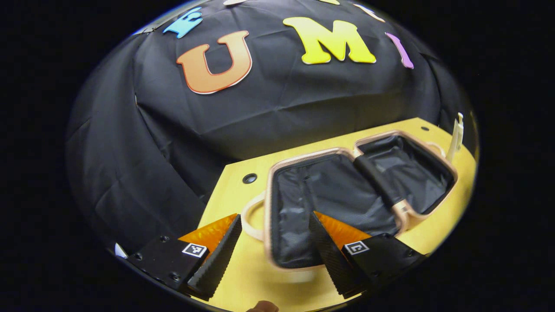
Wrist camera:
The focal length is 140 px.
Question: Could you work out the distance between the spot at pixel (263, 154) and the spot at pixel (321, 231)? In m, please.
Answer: 0.465

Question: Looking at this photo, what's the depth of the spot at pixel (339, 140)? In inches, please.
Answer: 19.7

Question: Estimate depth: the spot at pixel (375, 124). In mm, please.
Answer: 472

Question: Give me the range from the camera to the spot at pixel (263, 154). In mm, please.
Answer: 543

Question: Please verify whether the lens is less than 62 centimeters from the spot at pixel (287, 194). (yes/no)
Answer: Yes.

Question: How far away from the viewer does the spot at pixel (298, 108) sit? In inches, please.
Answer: 17.4

